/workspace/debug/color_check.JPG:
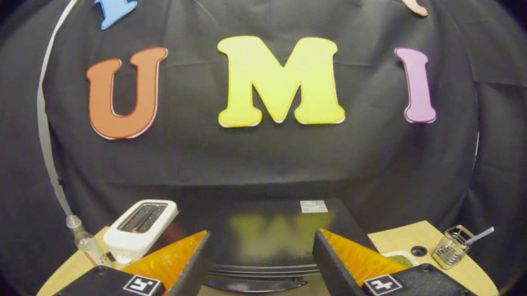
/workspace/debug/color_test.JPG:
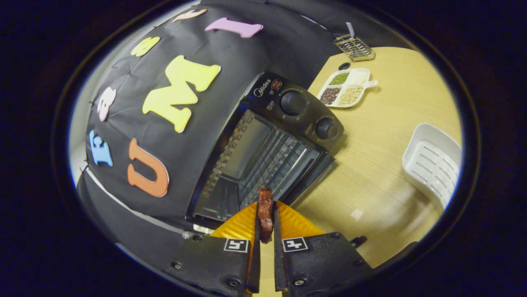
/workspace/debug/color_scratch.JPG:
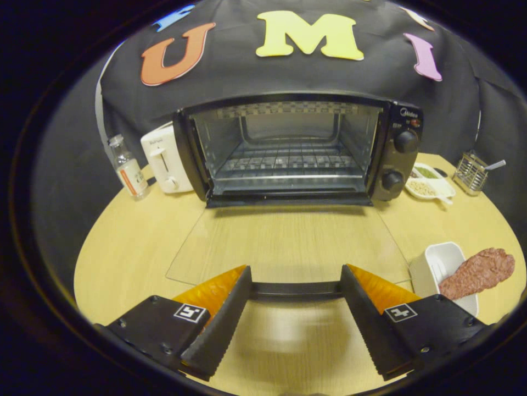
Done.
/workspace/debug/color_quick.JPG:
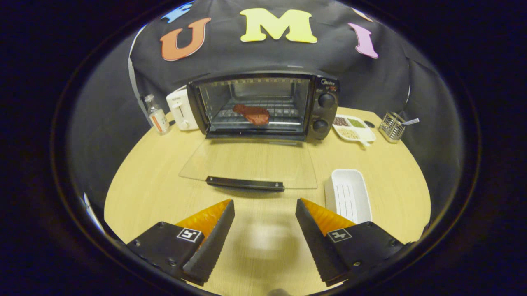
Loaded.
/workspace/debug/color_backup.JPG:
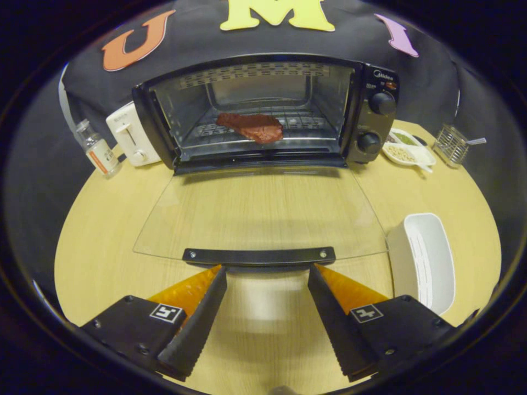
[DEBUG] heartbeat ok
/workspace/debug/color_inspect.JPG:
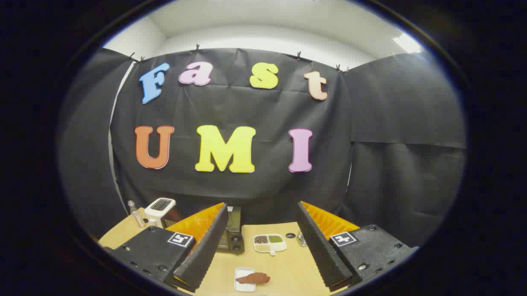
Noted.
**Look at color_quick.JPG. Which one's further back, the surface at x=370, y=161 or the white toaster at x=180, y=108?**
the white toaster at x=180, y=108

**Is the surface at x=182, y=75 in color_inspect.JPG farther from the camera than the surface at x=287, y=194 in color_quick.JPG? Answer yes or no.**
yes

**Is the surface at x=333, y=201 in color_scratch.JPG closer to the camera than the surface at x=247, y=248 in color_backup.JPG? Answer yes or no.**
no

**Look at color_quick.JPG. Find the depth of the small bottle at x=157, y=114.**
~345 millimetres

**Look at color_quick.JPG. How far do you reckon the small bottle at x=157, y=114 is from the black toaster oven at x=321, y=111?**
~534 millimetres

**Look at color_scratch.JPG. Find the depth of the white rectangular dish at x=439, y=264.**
~129 millimetres

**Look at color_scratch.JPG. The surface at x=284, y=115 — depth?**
~392 millimetres

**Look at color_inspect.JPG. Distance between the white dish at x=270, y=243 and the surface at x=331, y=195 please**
~586 millimetres

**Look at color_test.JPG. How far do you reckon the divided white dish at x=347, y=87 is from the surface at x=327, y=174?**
~250 millimetres

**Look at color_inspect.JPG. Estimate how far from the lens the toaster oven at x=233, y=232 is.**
~391 millimetres

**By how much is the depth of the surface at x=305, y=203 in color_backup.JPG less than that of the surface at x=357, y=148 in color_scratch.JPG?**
39 millimetres

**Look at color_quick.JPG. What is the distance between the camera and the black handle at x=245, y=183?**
~207 millimetres

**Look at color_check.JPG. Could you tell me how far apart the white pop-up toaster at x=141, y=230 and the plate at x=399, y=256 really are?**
~610 millimetres

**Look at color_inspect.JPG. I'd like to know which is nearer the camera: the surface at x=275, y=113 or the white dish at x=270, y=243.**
the white dish at x=270, y=243

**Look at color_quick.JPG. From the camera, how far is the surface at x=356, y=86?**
~507 millimetres

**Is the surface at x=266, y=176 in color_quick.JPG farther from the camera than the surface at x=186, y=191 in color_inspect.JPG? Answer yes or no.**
no

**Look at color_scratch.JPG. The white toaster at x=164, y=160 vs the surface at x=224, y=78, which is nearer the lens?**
the white toaster at x=164, y=160

